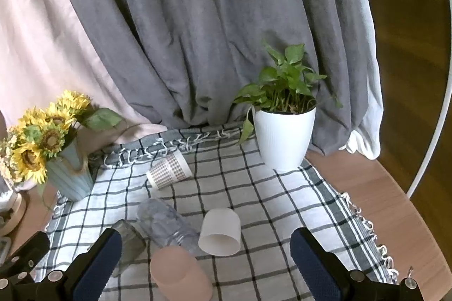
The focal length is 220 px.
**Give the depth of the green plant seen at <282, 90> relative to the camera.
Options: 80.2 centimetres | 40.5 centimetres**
40.5 centimetres

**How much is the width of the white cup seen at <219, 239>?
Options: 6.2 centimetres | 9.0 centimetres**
6.2 centimetres

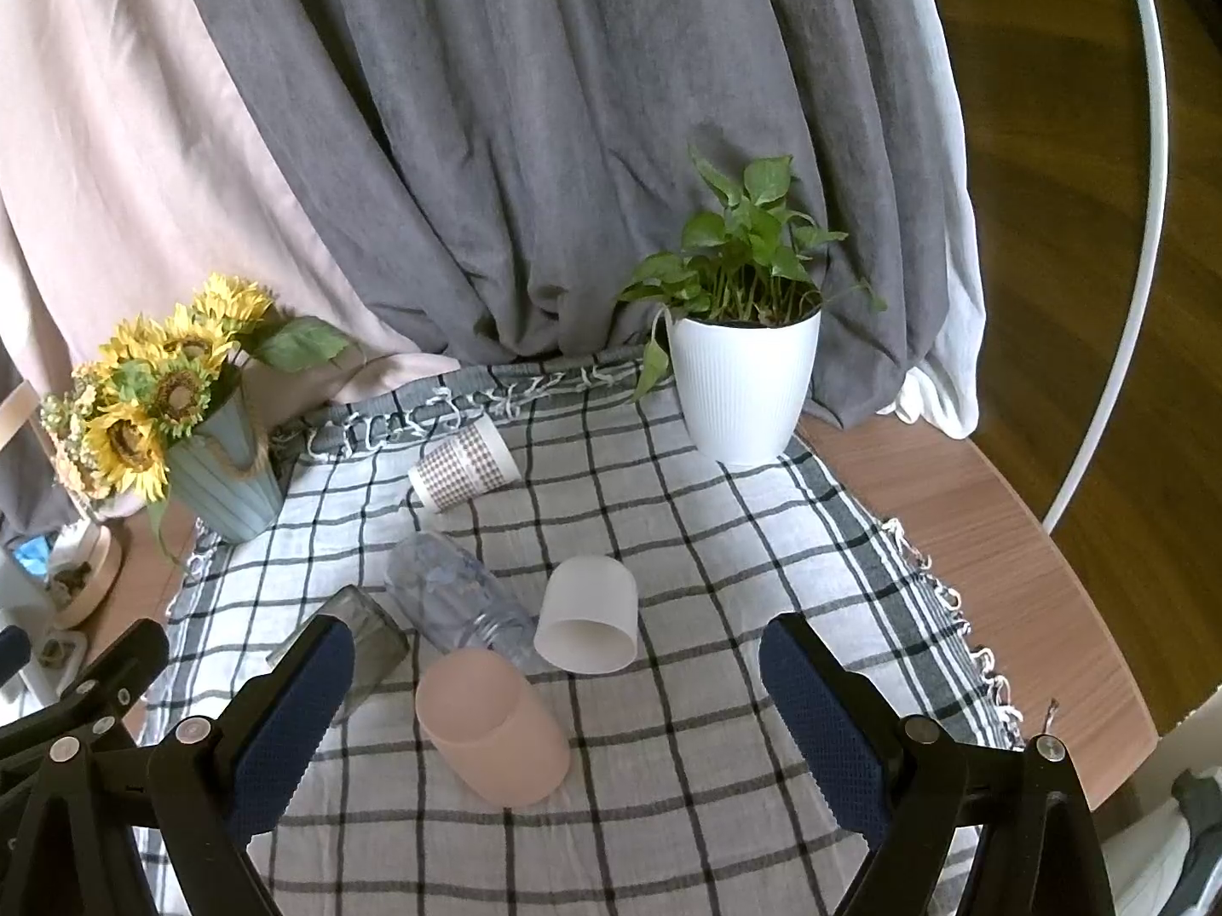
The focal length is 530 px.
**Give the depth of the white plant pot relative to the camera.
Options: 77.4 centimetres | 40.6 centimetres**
40.6 centimetres

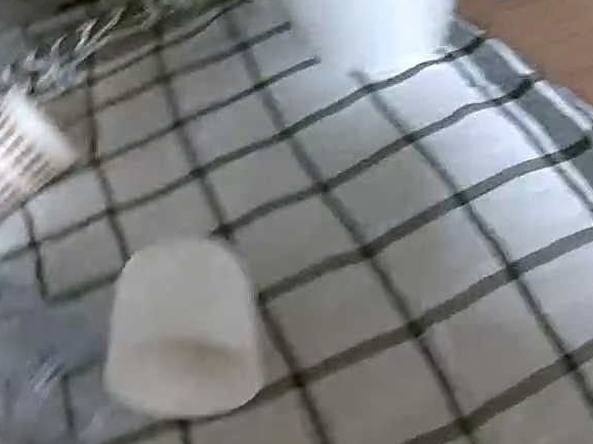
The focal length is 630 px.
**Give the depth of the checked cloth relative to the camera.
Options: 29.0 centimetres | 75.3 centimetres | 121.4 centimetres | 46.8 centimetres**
29.0 centimetres

